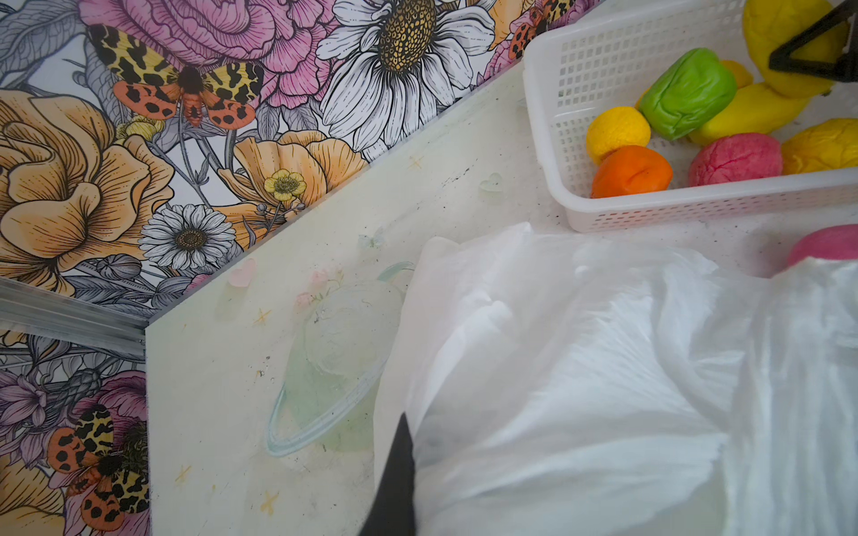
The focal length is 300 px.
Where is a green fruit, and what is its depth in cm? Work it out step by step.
Pixel: (692, 92)
Opposite edges: (666, 70), (708, 120)
Size in the image = √((708 - 666)² + (120 - 70)²) = 65 px
Actual size ≈ 6.7 cm
Distance from the camera = focal length · actual size / size in the image = 300 · 6.7 / 65 = 30.9 cm
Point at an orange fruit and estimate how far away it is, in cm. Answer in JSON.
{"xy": [636, 170], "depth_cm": 31.3}
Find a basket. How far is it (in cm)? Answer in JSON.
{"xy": [594, 64], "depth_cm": 40.0}
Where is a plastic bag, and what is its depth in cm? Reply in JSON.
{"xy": [576, 349], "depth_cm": 8.2}
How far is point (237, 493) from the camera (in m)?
0.356
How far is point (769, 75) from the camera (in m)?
0.308
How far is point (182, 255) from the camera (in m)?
0.500
